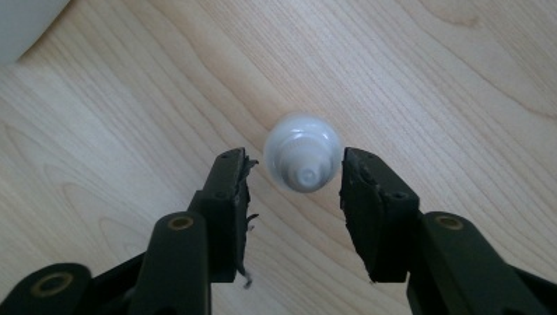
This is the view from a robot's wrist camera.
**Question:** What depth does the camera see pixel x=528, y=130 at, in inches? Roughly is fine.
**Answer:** Around 6 inches.

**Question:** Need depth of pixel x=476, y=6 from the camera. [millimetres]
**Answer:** 149 millimetres from the camera.

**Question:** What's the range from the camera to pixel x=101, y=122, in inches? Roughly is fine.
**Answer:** Its depth is about 7 inches.

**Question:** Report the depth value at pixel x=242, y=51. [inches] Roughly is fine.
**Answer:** It's 6 inches away.

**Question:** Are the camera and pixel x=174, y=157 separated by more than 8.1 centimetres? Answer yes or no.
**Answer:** Yes.

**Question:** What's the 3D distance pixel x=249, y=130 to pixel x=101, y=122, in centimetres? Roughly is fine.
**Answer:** Just about 8 centimetres.

